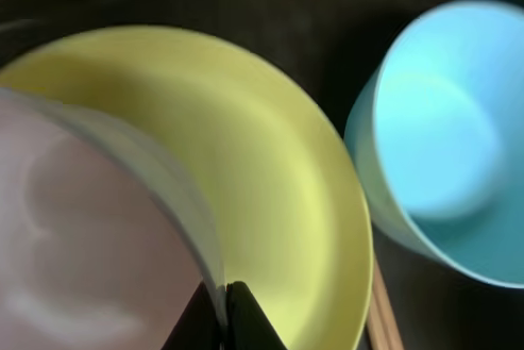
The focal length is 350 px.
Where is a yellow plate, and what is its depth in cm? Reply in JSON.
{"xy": [280, 187], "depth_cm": 16.6}
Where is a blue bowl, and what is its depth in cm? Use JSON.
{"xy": [451, 145], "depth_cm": 18.9}
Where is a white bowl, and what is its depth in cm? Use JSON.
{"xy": [15, 230], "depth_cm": 13.1}
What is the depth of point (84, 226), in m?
0.136
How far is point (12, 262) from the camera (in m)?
0.131
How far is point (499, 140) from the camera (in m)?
0.180
